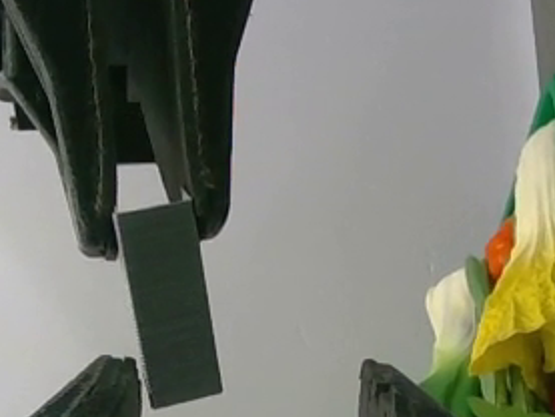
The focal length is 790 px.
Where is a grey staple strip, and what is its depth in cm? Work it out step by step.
Position in the image: (159, 239)
Opposite edges: (153, 209), (188, 401)
Apparent size = √((188 - 153)² + (401 - 209)²) = 195 px
Physical size ≈ 3.3 cm
Distance = focal length · physical size / apparent size = 790 · 3.3 / 195 = 13.4 cm
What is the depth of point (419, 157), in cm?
73.3
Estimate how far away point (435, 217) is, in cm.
71.3
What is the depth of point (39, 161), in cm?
75.2
